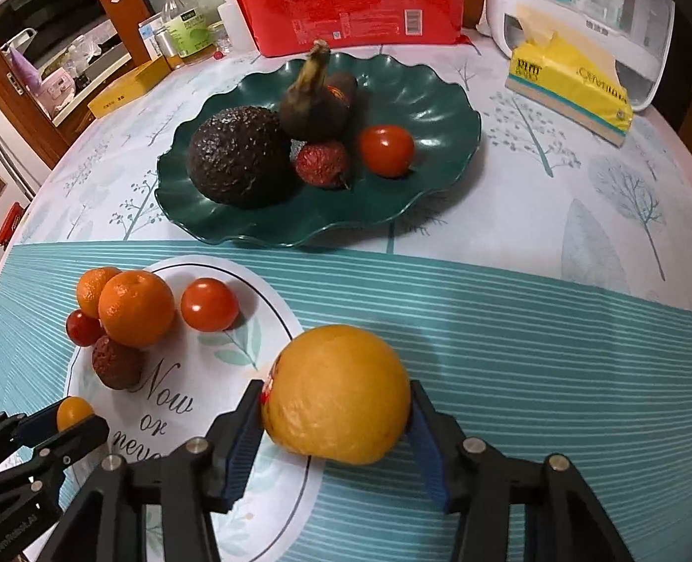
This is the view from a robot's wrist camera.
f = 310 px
Let me know how far beyond the orange at (x=337, y=393) the point at (x=437, y=389) sits along the viewing direction. No need to be exact. roughly 4 cm
Report the point-to-point distance between the tomato at (x=385, y=149) and the green plate at (x=438, y=113). No need to be exact. roughly 8 cm
If I'm looking through this camera, how far away is the point at (x=575, y=154)? No need to be exact. roughly 19 cm
Tell which is farther away: the point at (x=108, y=349) or the green plate at (x=438, y=113). the green plate at (x=438, y=113)
From this vantage point, how far off is the tomato at (x=385, y=149)? No need to be exact. roughly 16 cm
Compare the point at (x=172, y=287) with the point at (x=580, y=422): which one is closer to the camera? the point at (x=580, y=422)
Distance of the orange at (x=337, y=393) relative to the point at (x=580, y=422)? No need to be exact. roughly 12 cm
